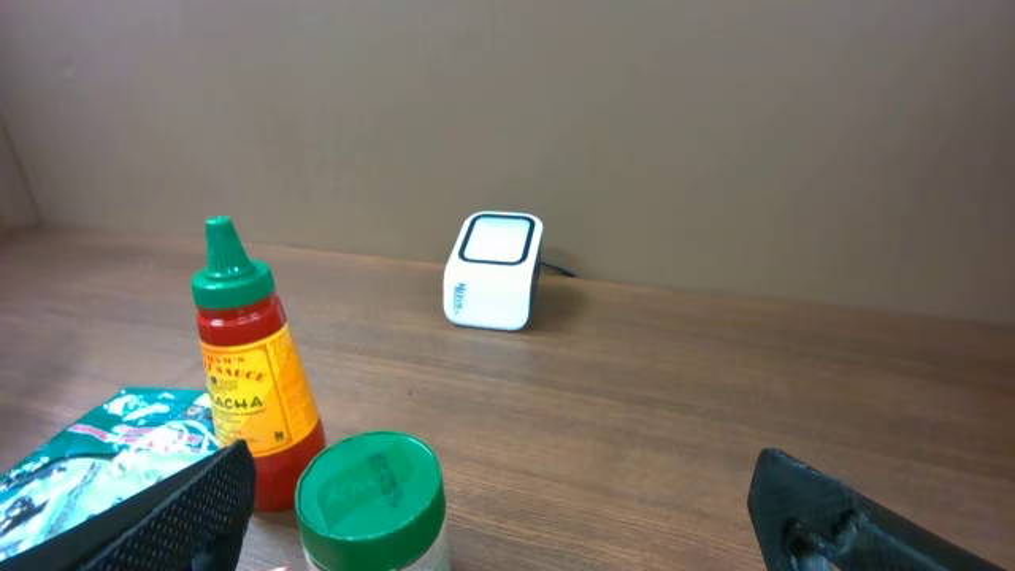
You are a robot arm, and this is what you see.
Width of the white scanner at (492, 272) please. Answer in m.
0.092

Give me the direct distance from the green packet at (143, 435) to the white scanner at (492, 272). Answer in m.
0.311

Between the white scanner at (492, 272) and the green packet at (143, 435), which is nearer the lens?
green packet

